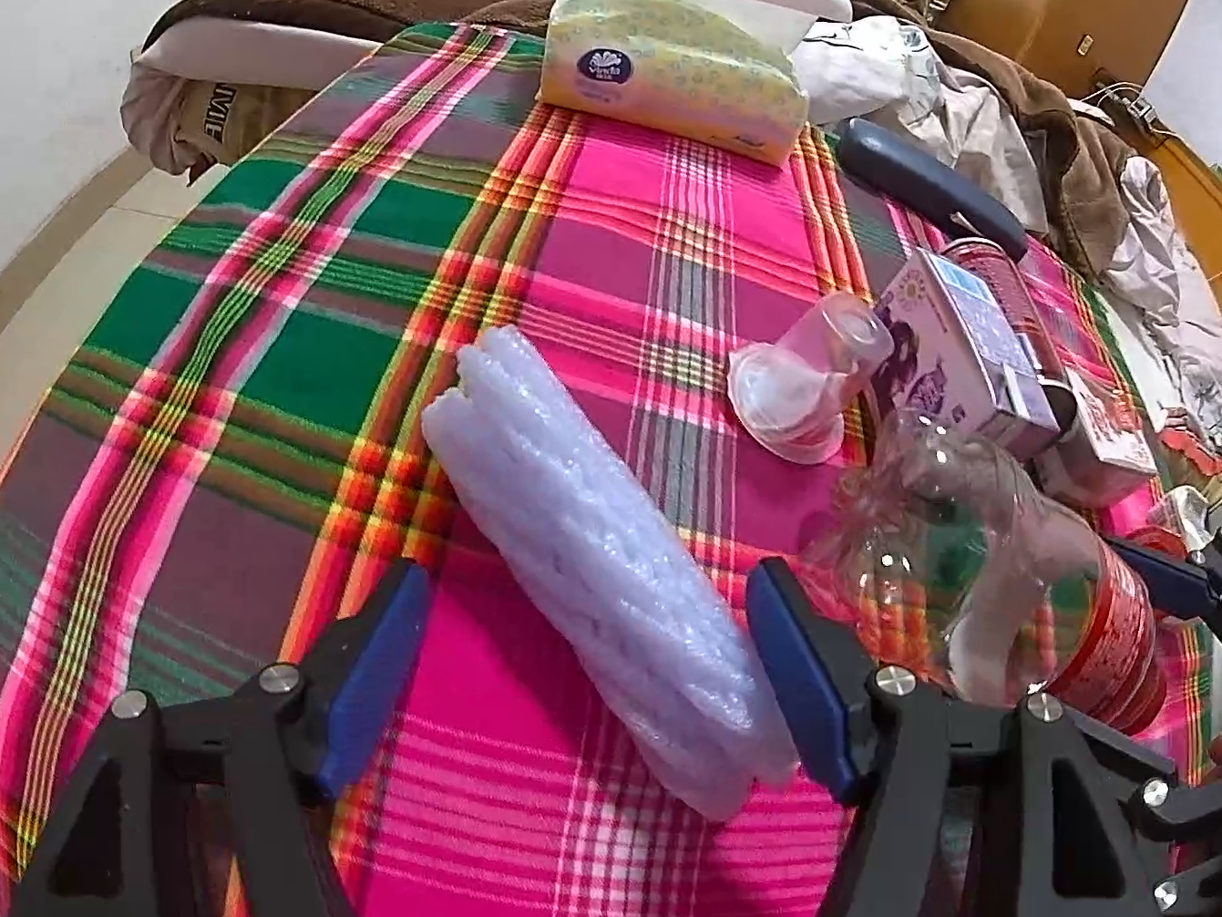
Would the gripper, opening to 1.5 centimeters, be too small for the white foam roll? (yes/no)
yes
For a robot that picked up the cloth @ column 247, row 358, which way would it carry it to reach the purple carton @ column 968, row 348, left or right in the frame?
right
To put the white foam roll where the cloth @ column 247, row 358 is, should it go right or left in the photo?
left
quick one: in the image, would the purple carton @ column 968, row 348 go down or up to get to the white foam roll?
down
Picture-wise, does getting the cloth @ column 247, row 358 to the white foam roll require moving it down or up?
down
